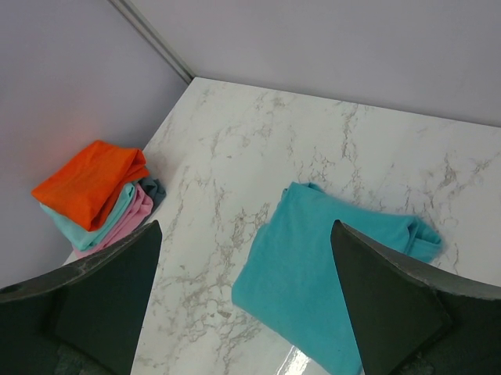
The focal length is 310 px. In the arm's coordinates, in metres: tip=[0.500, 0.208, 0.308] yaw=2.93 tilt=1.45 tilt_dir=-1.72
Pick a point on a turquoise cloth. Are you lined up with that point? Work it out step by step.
Turquoise cloth: pixel (287, 287)
Going straight down, the gripper lands at: (363, 320)
Offset right in the picture ~ -0.081 m
Offset up in the picture ~ 0.042 m
Picture right, in the arm's axes = (cos(yaw), sin(yaw)) = (cos(2.93), sin(2.93)) = (-0.978, 0.210)
Picture up, in the arm's axes = (-sin(yaw), cos(yaw)) = (-0.210, -0.978)
Move = offset right * picture right + offset up * picture up = -0.081 * (-0.978, 0.210) + 0.042 * (-0.210, -0.978) = (0.070, -0.058) m
Goal = tip + move = (0.500, 0.208) + (0.070, -0.058) = (0.570, 0.150) m
Distance to move = sqrt(0.070**2 + (-0.058)**2) = 0.091 m
Lined up (within 0.02 m)? 0.091 >= 0.02, so no
